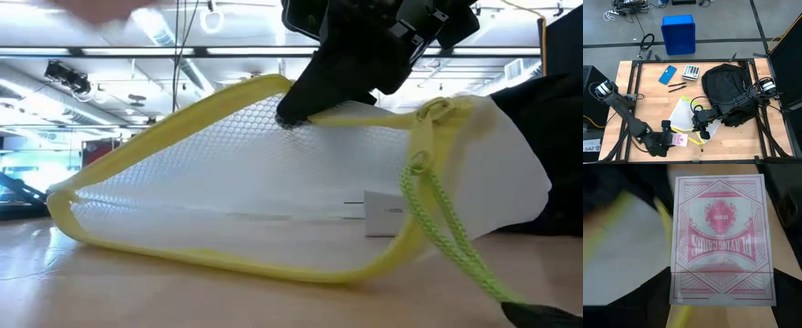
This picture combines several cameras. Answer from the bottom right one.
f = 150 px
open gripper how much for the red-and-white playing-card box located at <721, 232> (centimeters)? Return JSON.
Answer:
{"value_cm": 6.8}
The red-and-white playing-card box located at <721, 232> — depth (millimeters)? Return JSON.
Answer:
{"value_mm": 105}
